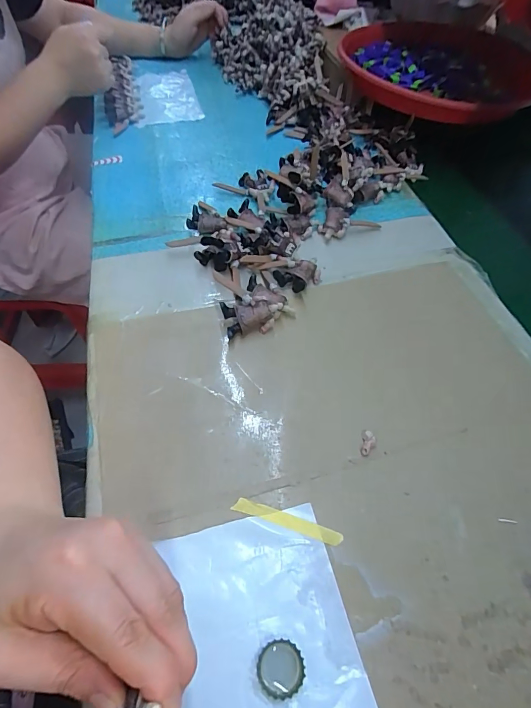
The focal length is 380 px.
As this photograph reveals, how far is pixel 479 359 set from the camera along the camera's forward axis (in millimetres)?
364

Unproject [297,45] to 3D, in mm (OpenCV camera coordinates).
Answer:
(54, -524, 647)

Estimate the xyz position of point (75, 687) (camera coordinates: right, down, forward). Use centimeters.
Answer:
(-8.0, 14.1, 15.7)

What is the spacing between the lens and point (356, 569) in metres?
0.27

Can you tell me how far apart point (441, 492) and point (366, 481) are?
0.06m

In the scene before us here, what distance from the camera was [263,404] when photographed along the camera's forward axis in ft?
1.08

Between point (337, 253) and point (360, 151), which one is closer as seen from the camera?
point (337, 253)

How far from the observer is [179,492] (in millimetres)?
291

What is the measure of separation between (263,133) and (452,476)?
0.56 meters

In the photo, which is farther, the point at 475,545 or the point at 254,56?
the point at 254,56

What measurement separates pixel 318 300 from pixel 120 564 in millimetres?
309

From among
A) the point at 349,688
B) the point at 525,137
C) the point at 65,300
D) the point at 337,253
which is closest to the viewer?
the point at 349,688

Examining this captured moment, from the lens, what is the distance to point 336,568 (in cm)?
26.4

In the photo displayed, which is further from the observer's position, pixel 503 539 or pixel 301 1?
pixel 301 1

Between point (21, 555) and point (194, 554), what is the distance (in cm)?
12.9

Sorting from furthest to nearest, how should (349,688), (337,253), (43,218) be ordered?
(43,218), (337,253), (349,688)

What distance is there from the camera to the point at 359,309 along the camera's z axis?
401mm

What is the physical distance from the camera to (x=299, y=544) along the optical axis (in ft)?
0.88

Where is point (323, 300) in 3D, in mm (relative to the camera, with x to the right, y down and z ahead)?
(63, -58, 410)

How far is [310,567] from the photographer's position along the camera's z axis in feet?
0.86

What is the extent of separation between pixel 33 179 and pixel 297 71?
1.627ft

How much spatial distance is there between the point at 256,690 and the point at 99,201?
1.786 ft

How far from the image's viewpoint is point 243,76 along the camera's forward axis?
684 millimetres
